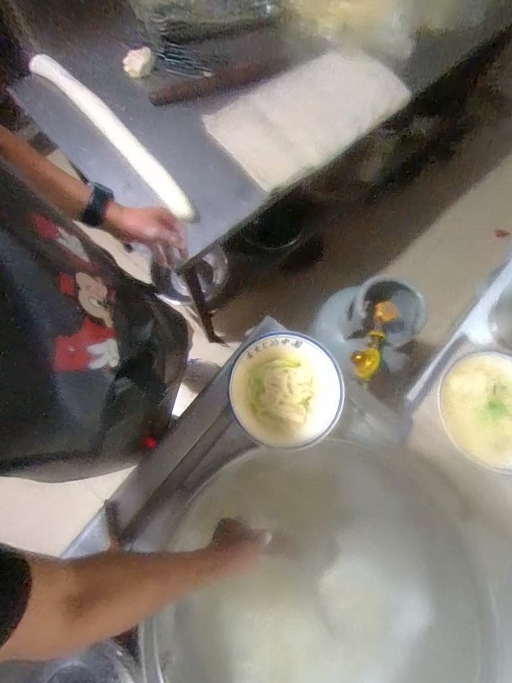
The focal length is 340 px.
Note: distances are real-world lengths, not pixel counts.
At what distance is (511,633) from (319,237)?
120.6cm

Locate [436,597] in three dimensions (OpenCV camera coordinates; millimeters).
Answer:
(381, 541, 724)

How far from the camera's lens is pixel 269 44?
1016 millimetres

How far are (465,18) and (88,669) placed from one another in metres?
1.90

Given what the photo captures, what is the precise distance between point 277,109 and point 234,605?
4.049 ft

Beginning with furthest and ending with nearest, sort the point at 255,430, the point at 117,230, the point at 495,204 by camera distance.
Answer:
the point at 495,204
the point at 255,430
the point at 117,230

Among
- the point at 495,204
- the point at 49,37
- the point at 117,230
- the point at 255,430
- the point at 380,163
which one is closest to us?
the point at 117,230

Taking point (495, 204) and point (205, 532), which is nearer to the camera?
point (205, 532)

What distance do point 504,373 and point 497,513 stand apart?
261mm

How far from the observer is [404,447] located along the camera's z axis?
2.265 ft

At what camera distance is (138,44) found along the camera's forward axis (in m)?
0.91

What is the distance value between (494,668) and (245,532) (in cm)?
53.7

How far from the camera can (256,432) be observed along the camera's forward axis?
0.65m

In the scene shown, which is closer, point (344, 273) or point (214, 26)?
point (214, 26)

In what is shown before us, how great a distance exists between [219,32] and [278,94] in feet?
0.91

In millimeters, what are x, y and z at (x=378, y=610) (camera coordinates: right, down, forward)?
(268, 588, 750)

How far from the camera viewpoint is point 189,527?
0.80m

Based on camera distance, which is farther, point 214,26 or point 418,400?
point 214,26

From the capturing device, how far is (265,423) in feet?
2.20

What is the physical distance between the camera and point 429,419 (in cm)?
68.8

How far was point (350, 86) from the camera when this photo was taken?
0.91 meters

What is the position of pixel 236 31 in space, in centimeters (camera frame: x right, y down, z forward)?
(-5.6, -87.7, 97.1)

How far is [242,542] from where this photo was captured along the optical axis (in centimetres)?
58.4
